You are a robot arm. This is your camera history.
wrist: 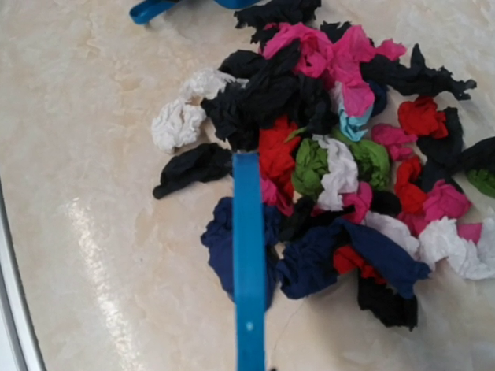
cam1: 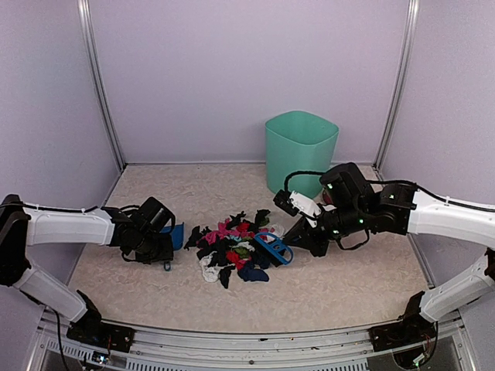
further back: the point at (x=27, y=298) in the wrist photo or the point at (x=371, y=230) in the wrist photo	the point at (x=27, y=298) in the wrist photo
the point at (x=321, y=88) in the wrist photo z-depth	277 mm
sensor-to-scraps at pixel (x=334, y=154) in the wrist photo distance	269 mm
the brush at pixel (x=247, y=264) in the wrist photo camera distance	102 mm
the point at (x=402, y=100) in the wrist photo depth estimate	324 mm
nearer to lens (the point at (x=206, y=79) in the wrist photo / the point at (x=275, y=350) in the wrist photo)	the point at (x=275, y=350) in the wrist photo
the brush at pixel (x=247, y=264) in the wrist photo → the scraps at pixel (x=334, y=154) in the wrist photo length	182 mm
